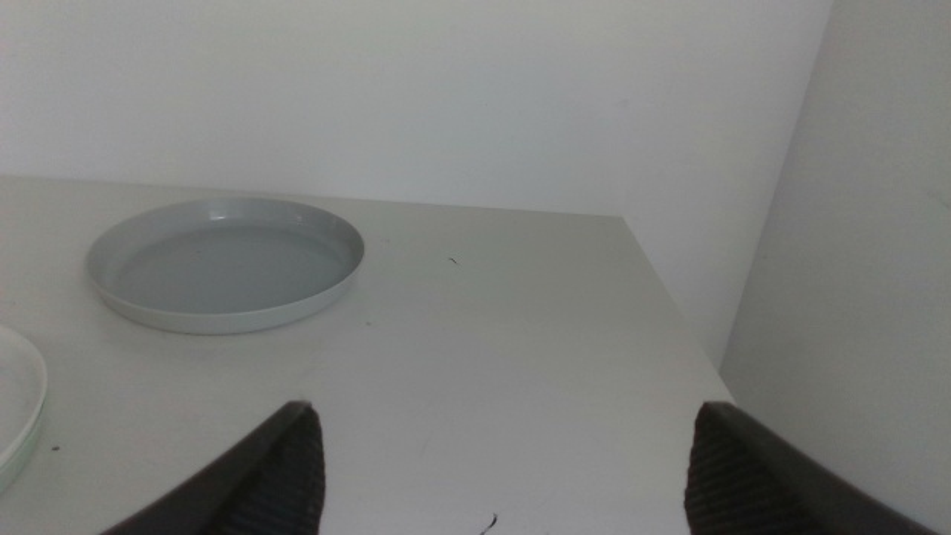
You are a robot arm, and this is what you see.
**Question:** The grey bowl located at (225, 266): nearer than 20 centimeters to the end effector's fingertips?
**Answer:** no

